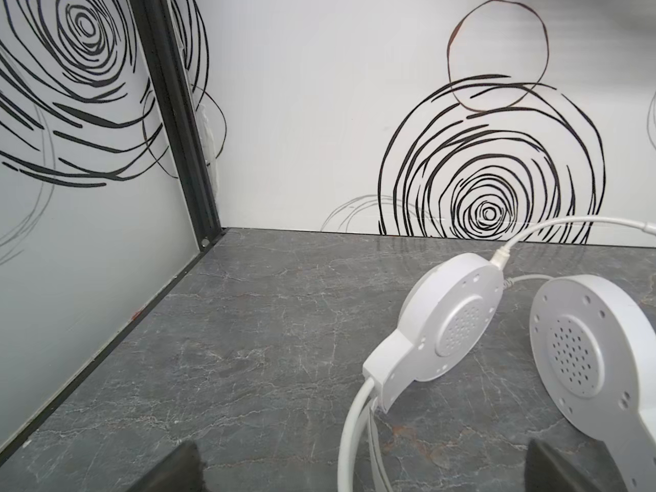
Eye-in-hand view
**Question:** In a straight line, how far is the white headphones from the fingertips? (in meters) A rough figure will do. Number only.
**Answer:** 0.19

